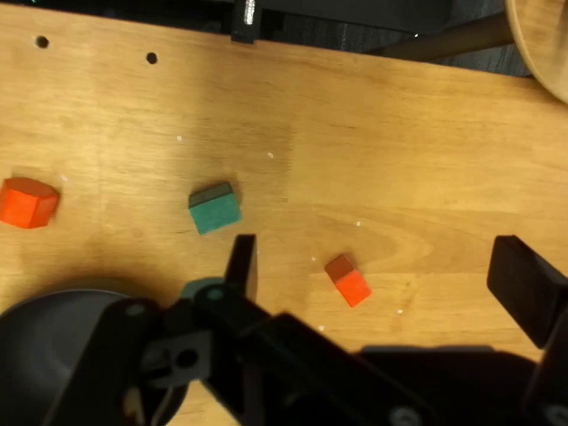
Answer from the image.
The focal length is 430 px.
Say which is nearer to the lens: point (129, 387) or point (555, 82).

Point (129, 387)

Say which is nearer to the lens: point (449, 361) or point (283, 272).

Point (449, 361)

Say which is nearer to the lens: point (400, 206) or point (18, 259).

Point (18, 259)

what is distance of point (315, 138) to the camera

40.9 cm

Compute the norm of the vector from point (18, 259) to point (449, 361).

40.0 cm

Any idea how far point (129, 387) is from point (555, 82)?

47.8 cm

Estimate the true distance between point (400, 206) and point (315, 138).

11.9 cm

